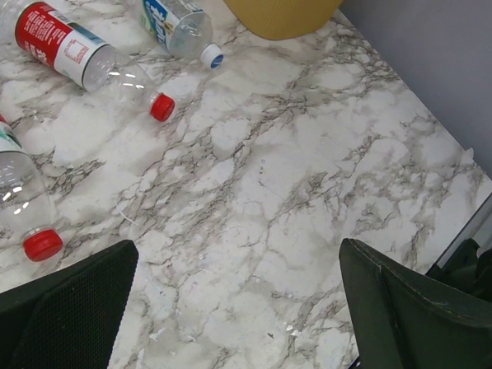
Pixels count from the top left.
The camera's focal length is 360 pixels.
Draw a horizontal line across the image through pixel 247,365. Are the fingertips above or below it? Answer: above
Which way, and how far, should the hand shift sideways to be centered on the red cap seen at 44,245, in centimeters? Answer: 18.9 centimetres left
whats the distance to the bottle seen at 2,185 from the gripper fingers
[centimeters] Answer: 29.9 centimetres
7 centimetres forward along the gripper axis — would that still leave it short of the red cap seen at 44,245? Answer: yes
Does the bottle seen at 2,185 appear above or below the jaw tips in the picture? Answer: above
